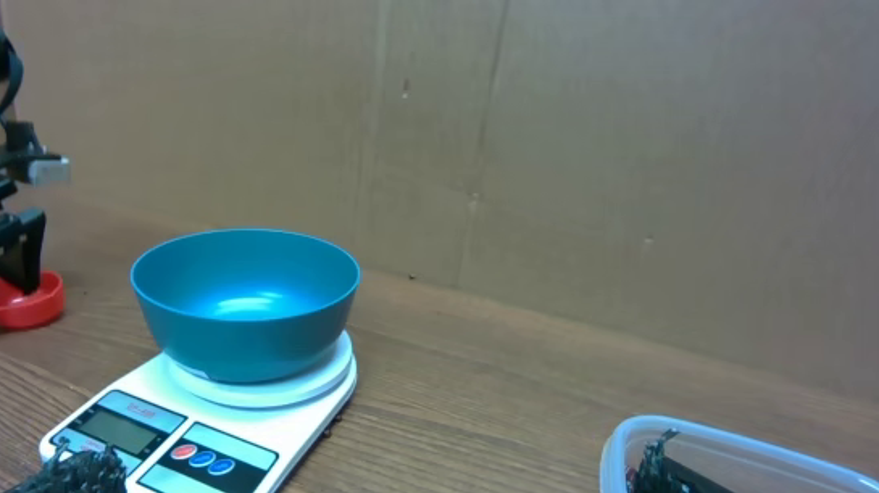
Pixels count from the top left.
Does dragging the red button at pixel (183, 451) leftward take it away from the middle of the image?
yes
Which half of the picture would contain the blue bowl at pixel (244, 290), right or left, after a flip that keeps the top and bottom edges where they are?
right
